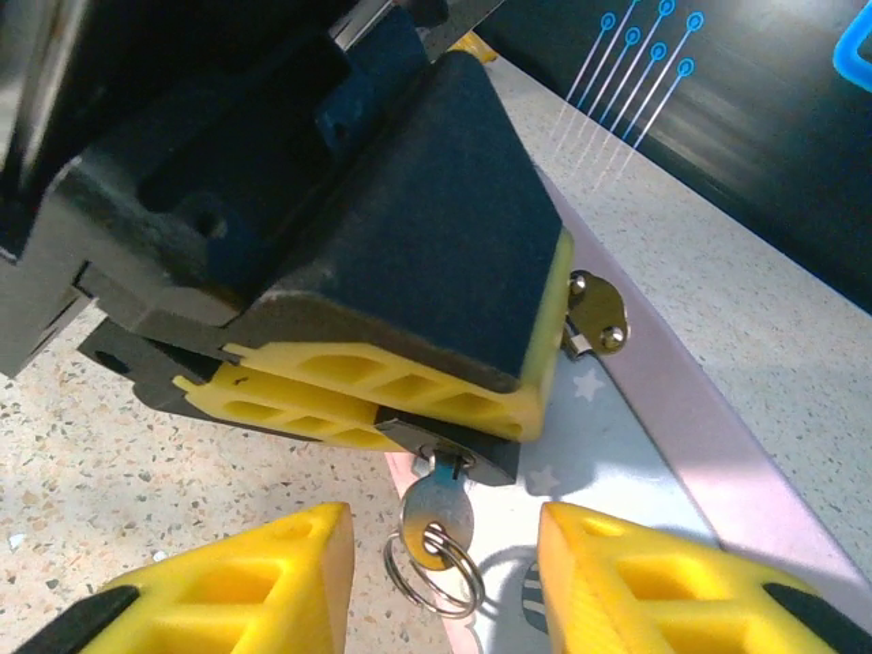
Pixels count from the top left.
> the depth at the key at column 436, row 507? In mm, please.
95 millimetres
